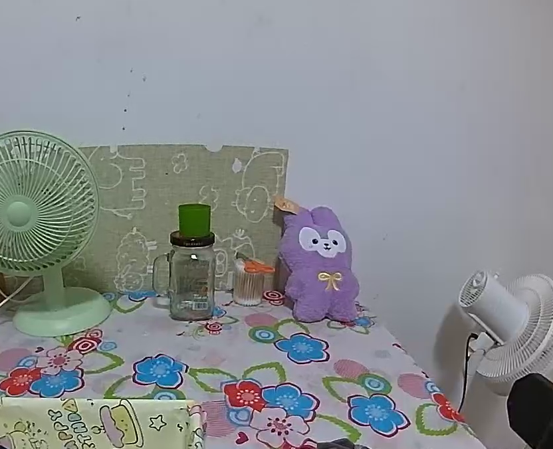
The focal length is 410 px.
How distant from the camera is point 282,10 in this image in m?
0.721

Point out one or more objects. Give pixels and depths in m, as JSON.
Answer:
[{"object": "green lid", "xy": [195, 221], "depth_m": 0.637}, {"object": "green patterned board", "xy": [147, 200], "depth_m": 0.739}]

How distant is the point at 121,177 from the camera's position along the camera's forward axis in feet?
2.355

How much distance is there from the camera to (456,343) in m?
0.991

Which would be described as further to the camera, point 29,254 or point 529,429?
point 29,254

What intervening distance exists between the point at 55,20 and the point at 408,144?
72.7 cm

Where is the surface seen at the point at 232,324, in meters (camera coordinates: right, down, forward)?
(-0.072, 0.164, 0.654)

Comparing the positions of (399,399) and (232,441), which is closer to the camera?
(232,441)

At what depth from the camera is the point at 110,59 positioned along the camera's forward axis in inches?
26.24

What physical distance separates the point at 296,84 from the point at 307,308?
41.9 centimetres

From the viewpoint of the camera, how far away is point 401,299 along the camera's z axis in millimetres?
916

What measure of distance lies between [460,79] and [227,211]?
62.0 centimetres

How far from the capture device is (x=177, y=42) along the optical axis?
2.265ft

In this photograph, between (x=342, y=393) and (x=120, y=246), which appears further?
(x=120, y=246)

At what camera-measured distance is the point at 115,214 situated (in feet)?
2.388

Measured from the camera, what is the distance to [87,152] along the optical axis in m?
0.691

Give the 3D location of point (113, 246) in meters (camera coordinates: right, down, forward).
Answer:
(-0.308, 0.036, 0.737)

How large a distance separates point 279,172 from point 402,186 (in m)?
0.273
